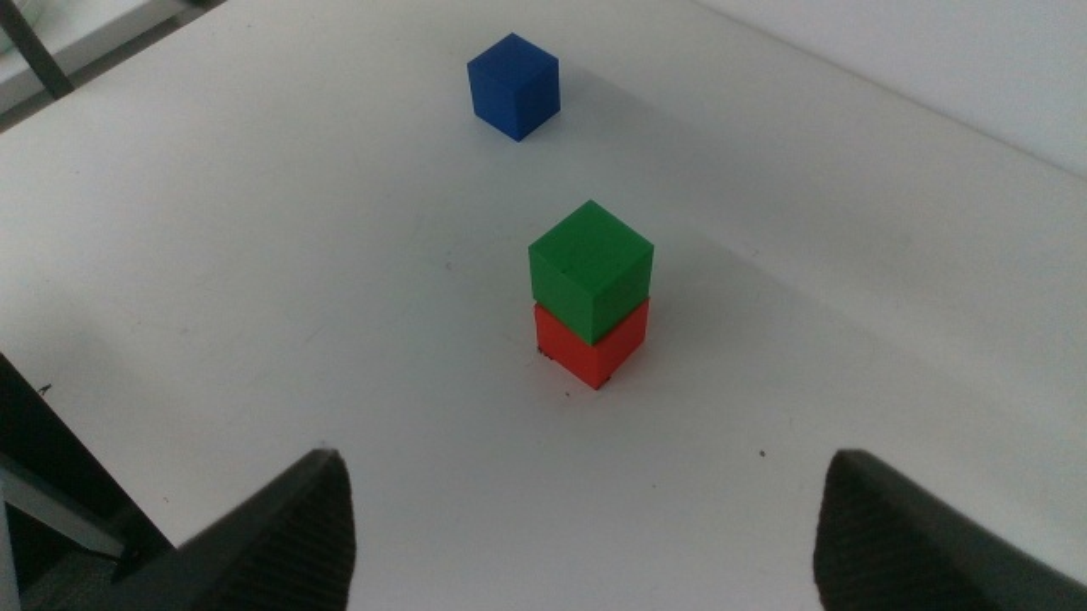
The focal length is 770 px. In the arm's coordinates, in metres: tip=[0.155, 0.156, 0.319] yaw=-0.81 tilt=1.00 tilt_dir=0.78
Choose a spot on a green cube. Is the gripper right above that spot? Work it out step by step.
Green cube: pixel (591, 269)
Where the gripper would land: below the image
Gap right in the image ≈ 0.012 m
Gap up in the image ≈ 0.207 m
Image right, in the arm's axes = (cos(yaw), sin(yaw)) = (cos(-0.81), sin(-0.81)) = (0.689, -0.724)
Image up, in the arm's axes = (-sin(yaw), cos(yaw)) = (0.724, 0.689)
Move = gap right × image right + gap up × image up = 0.012 × (0.689, -0.724) + 0.207 × (0.724, 0.689) = (0.158, 0.134) m
Target = tip + move = (0.155, 0.156) + (0.158, 0.134) = (0.313, 0.290) m
Distance to move = √(0.158² + 0.134²) = 0.207 m
Lined up (within 0.02 m)? 0.207 ≥ 0.02, so no
